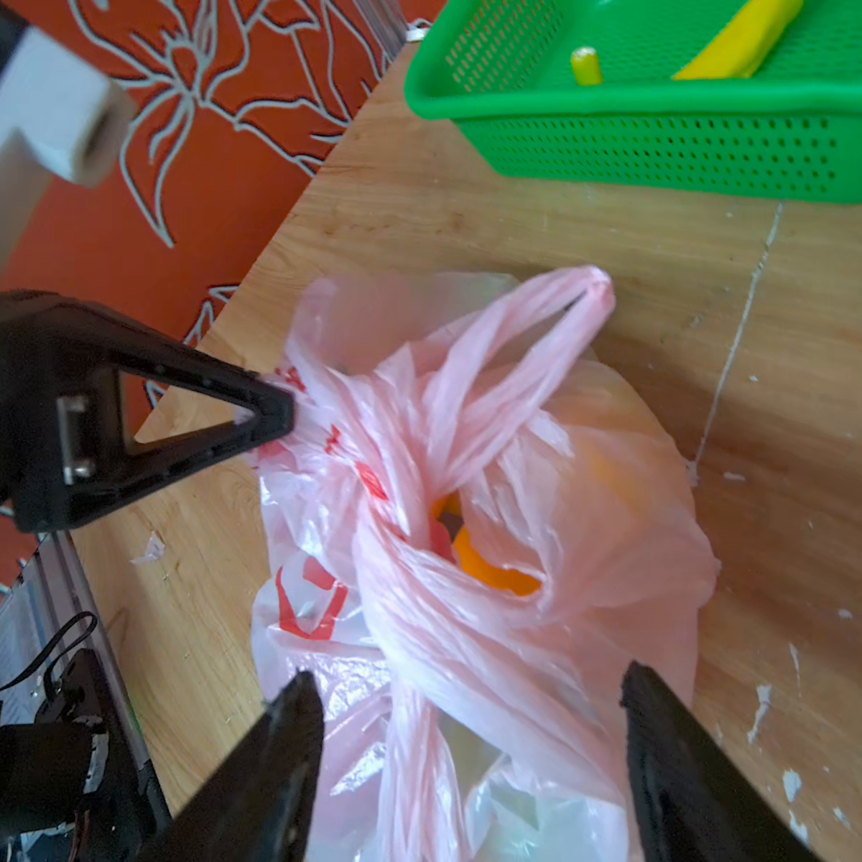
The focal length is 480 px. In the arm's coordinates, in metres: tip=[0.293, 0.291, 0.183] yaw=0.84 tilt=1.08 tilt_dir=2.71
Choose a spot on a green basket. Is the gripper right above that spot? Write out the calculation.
Green basket: pixel (851, 109)
Where the gripper would land: (568, 701)
Error right in the image: about 0.136 m
Error up in the image: about 0.192 m
Image right, in the arm's axes = (cos(yaw), sin(yaw)) = (cos(0.84), sin(0.84)) = (0.667, 0.745)
Image up, in the arm's axes = (-sin(yaw), cos(yaw)) = (-0.745, 0.667)
Move = error right * image right + error up * image up = 0.136 * (0.667, 0.745) + 0.192 * (-0.745, 0.667) = (-0.052, 0.229) m
Target = tip + move = (0.293, 0.291) + (-0.052, 0.229) = (0.241, 0.520) m
Length of the move = sqrt((-0.052)^2 + 0.229^2) = 0.235 m
Lined up (within 0.02 m)? 0.235 >= 0.02, so no
